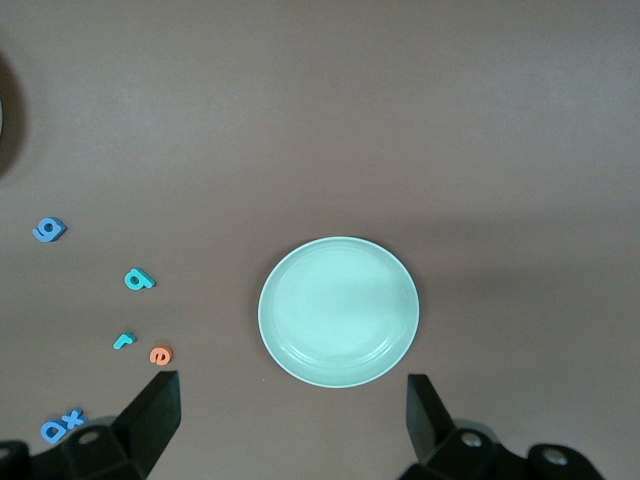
**I'm curious how wide the green plate seen at [338, 310] is. Round it.**
8 inches

**Checking: how far is the green plate seen at [338, 310] from my camera right now? Round it.**
20 inches

